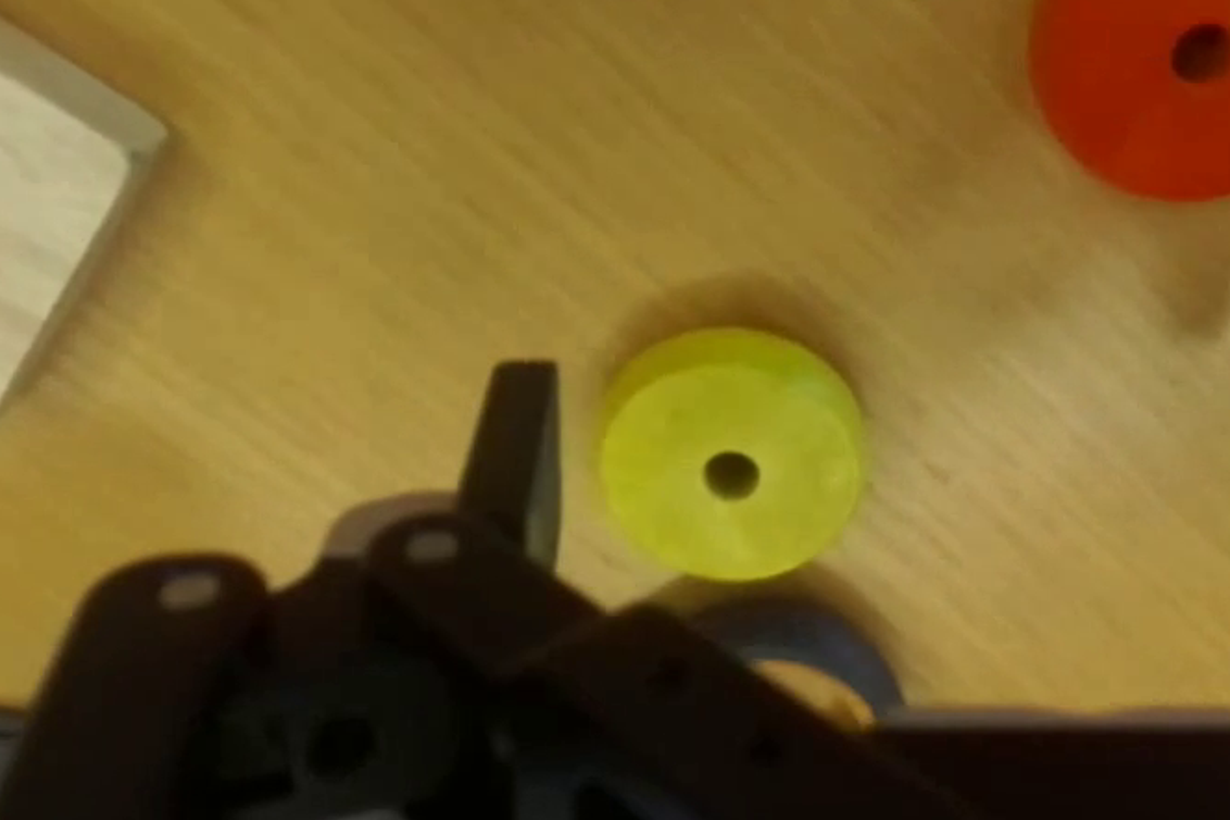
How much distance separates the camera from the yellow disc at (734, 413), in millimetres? 180mm
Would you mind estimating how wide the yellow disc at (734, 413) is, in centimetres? 3.5cm
